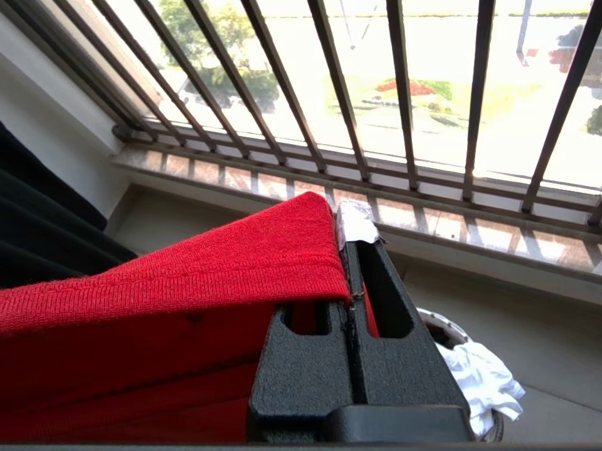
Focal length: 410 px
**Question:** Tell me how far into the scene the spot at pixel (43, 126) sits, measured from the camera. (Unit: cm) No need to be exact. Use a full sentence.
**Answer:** Seen from the camera, the spot at pixel (43, 126) lies at a depth of 143 centimetres.

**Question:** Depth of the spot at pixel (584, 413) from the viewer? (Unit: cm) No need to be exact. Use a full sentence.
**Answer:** The spot at pixel (584, 413) appears at a camera distance of 98 centimetres.

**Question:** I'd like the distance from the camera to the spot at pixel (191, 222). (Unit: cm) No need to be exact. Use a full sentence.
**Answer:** The spot at pixel (191, 222) appears at a camera distance of 168 centimetres.

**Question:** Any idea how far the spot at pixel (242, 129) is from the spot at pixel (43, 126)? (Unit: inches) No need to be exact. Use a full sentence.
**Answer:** The distance of the spot at pixel (242, 129) from the spot at pixel (43, 126) is about 30 inches.

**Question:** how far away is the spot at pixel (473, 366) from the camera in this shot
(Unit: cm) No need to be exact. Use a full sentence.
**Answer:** The estimated depth of the spot at pixel (473, 366) from the camera is 79 centimetres.

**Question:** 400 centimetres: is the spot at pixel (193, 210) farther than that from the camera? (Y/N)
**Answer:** N

